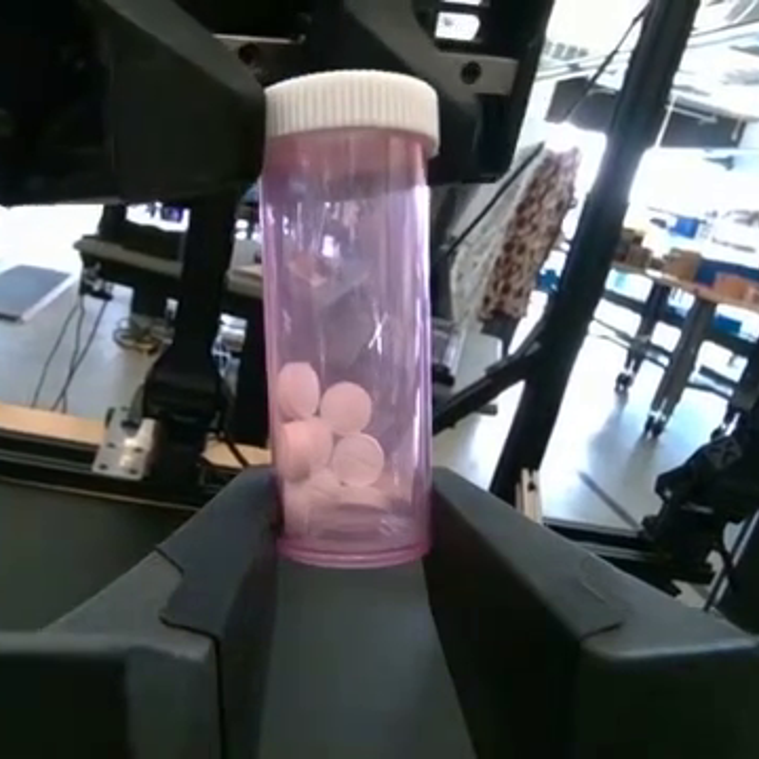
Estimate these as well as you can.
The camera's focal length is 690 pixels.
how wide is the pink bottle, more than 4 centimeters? nope
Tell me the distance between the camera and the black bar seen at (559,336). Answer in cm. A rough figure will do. 68 centimeters
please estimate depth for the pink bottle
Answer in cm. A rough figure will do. 9 centimeters
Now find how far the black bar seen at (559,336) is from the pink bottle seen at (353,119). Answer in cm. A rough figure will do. 65 centimeters
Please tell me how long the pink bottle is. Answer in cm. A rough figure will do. 7 centimeters
